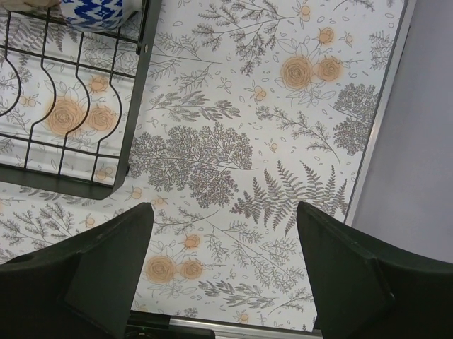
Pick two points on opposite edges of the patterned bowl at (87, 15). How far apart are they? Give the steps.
True size: about 5.6 cm
Edge pixels: (63, 16), (129, 16)
Size in pixels = 129 - 63 = 66 px
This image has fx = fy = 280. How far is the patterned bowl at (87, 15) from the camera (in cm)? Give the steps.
Distance from the camera = focal length * true size / size in pixels = 280 * 5.6 / 66 = 23.8 cm
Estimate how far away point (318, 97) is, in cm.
34.4
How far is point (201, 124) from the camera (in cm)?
33.7
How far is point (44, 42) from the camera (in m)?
0.288
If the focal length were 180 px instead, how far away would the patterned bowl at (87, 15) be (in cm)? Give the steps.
Distance from the camera = focal length * true size / size in pixels = 180 * 5.6 / 66 = 15.3 cm
